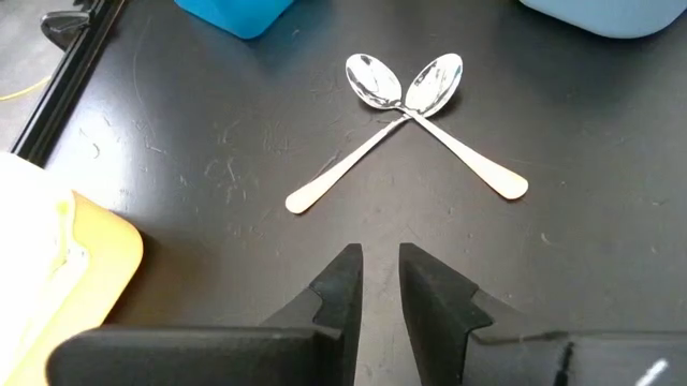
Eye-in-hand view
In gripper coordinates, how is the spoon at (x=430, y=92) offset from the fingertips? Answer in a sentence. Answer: The move is 52 mm to the right, 40 mm up and 174 mm forward.
